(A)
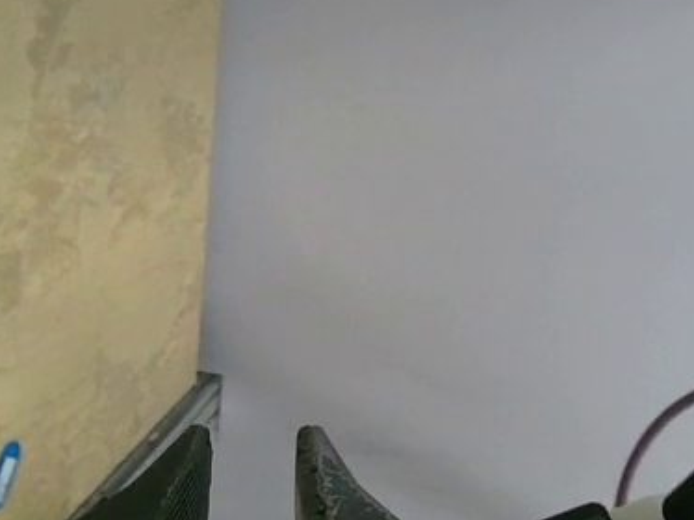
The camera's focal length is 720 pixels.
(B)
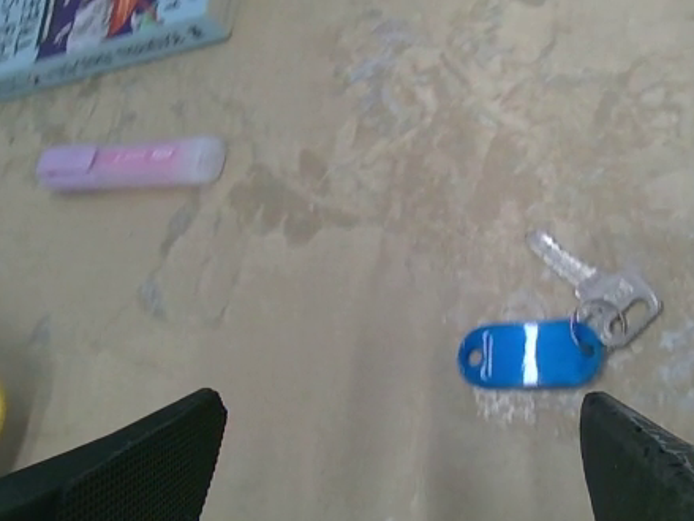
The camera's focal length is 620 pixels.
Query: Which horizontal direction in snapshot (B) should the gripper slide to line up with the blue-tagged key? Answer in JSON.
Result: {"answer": "right"}
